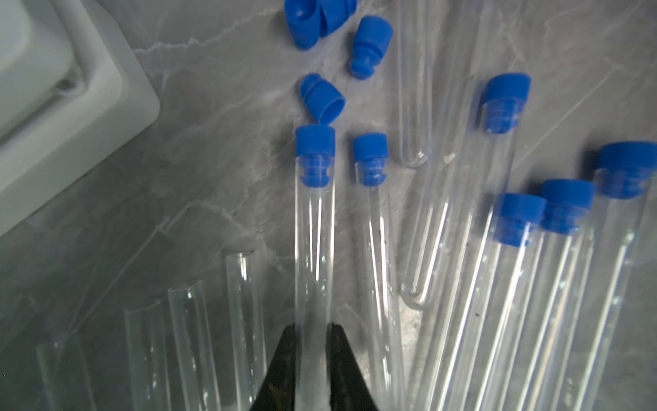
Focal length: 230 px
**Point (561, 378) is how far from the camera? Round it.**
Roughly 10cm from the viewpoint.

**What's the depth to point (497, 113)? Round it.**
Close to 10cm.

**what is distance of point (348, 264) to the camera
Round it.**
Approximately 11cm.

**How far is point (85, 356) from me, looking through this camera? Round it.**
It's about 13cm away.

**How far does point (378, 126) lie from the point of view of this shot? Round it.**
Estimated at 11cm.

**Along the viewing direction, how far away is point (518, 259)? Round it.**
Estimated at 11cm.

